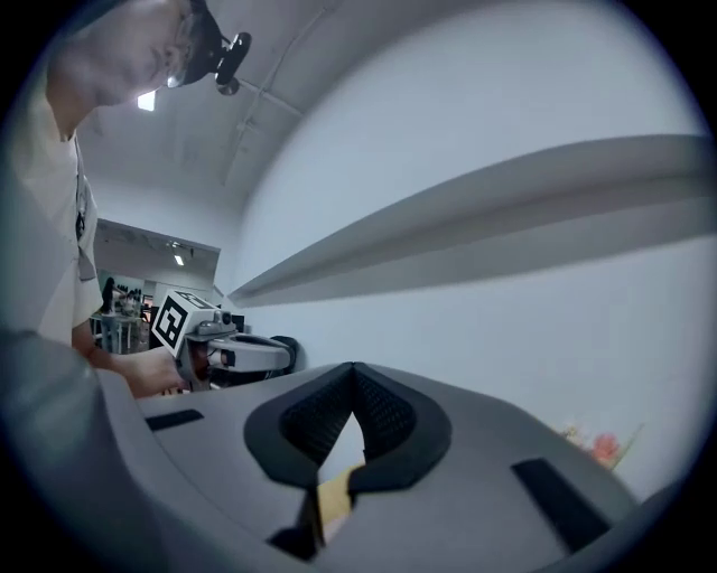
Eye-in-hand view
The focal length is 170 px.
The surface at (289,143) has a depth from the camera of 1.271 metres.
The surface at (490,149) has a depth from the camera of 0.203 metres.
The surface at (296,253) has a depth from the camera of 0.619 metres.
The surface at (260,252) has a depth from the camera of 1.017 metres.
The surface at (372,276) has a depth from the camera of 0.564 metres.
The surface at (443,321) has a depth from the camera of 0.386 metres.
